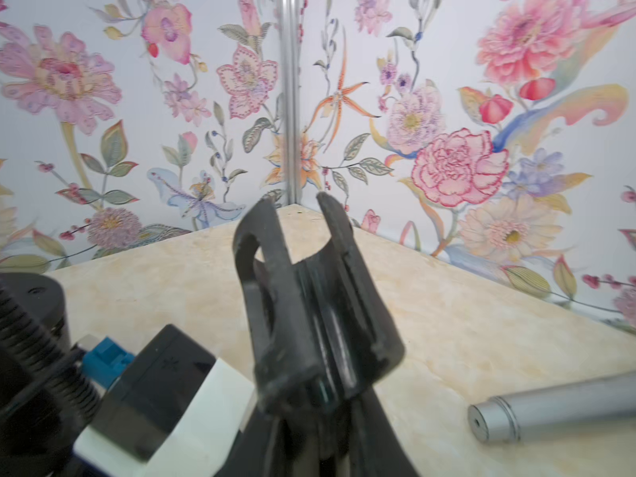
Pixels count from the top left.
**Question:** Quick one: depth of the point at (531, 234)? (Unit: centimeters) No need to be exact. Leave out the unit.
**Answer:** 42

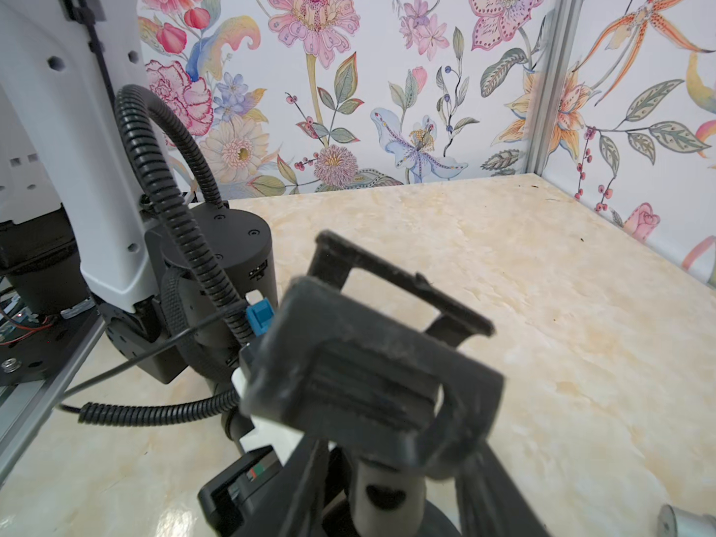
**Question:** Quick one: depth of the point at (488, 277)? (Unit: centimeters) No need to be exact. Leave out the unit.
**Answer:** 42

